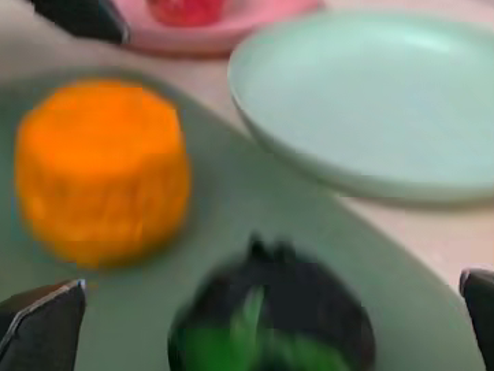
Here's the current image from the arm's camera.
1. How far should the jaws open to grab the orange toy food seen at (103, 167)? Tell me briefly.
The width across the orange toy food seen at (103, 167) works out to 65 millimetres.
